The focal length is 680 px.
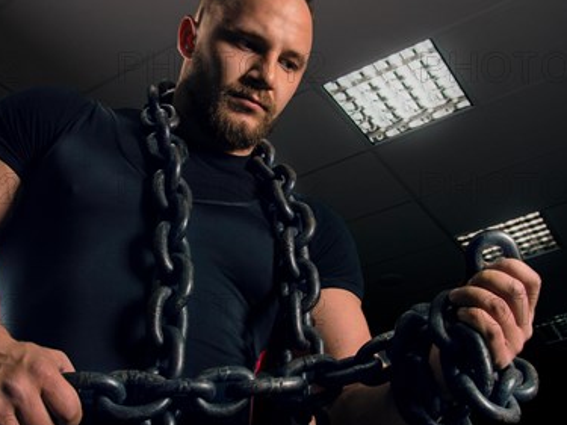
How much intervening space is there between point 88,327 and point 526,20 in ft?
9.11

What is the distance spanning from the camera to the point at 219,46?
1160 mm

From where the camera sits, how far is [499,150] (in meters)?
3.87

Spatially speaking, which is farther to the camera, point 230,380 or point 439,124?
point 439,124

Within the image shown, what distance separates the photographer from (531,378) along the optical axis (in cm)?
70

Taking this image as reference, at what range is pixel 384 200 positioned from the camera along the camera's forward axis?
426 cm

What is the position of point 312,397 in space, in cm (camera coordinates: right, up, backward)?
(3, -21, -75)

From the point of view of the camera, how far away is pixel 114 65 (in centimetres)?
315

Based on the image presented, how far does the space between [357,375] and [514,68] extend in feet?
9.63

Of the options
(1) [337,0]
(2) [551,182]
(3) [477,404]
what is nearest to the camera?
(3) [477,404]

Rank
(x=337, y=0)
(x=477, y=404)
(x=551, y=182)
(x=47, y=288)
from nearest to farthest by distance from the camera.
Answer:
(x=477, y=404), (x=47, y=288), (x=337, y=0), (x=551, y=182)

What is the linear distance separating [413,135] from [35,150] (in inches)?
118

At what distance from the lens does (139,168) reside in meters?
0.95

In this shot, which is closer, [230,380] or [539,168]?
[230,380]

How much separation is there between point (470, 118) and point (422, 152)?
1.13ft

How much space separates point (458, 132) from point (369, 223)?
100 centimetres

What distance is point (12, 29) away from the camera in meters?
2.93

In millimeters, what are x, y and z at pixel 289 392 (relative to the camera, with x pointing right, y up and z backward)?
(6, -185, -690)

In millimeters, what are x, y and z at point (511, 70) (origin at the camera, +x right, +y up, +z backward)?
(1089, 676, -3314)

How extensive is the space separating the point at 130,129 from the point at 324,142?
275 centimetres

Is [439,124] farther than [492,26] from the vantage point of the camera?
Yes

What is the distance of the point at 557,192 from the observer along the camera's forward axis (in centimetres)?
430

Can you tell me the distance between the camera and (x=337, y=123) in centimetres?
358
